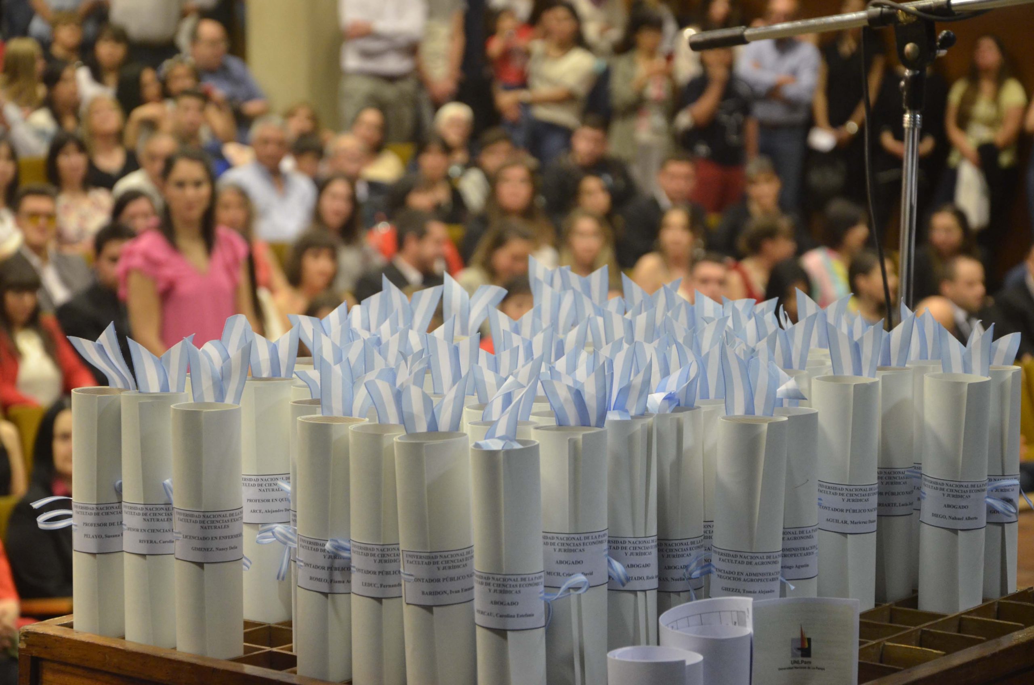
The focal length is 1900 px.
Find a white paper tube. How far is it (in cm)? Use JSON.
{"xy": [223, 510], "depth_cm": 252.5}
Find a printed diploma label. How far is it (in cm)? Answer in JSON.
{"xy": [438, 576], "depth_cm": 235.6}
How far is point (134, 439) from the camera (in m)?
2.557
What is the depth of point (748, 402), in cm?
253.1
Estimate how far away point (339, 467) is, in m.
2.464
